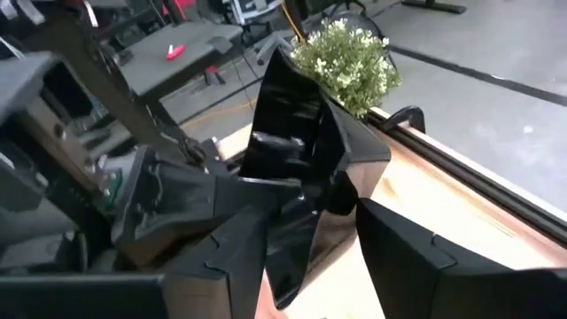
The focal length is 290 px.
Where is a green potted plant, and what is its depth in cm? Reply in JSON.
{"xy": [341, 57], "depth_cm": 44.9}
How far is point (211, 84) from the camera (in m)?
3.262
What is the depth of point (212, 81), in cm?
329.9
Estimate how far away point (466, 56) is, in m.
2.080
